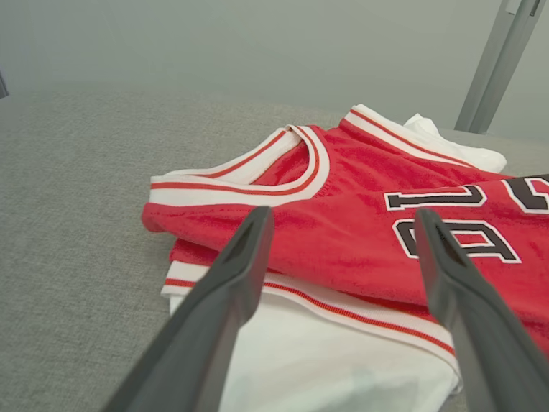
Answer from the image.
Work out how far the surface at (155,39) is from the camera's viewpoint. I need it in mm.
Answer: 690 millimeters
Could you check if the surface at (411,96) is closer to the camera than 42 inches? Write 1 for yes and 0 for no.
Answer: 1
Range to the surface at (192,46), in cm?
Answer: 68.5 centimeters
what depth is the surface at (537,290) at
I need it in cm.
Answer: 17.5 centimeters
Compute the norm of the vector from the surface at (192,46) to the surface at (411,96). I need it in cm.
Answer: 43.1 centimeters
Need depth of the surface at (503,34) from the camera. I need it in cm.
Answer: 55.6 centimeters
